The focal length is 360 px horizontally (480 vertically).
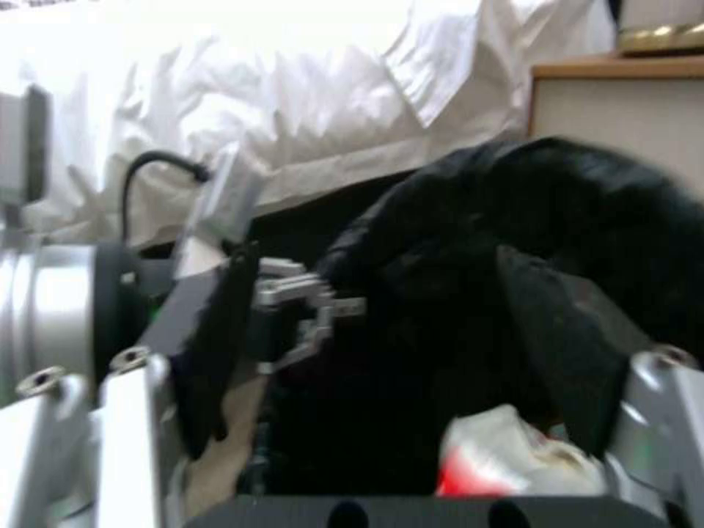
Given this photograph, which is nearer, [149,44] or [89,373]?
[89,373]

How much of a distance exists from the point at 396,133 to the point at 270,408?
1.426 feet

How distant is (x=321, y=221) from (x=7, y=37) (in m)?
0.433

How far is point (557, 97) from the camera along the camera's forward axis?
22.89 inches

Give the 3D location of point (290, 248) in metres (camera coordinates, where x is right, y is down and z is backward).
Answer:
(-0.111, -0.024, -0.638)

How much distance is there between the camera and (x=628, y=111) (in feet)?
1.596

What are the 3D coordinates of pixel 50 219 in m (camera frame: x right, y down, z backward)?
(-0.372, -0.043, -0.435)

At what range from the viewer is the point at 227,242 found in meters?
0.217

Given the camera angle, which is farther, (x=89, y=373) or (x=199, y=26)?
(x=199, y=26)

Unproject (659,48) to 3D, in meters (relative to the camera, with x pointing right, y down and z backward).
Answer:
(0.413, -0.220, -0.473)

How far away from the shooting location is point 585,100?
539mm

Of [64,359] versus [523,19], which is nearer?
[64,359]

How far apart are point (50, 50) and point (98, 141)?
88 mm

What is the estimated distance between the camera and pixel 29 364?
168 mm

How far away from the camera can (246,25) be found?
0.500 m

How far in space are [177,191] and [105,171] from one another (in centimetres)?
8.5

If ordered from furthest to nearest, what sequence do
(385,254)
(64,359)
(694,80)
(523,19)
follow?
(523,19) > (694,80) > (385,254) > (64,359)

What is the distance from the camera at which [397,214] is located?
245 mm

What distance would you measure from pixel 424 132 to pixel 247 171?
43.2 centimetres

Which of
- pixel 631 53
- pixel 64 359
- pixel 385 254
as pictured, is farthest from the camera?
pixel 631 53

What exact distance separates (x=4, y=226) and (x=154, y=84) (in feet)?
1.106

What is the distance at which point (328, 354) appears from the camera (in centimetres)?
26.8

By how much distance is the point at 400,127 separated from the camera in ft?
1.920
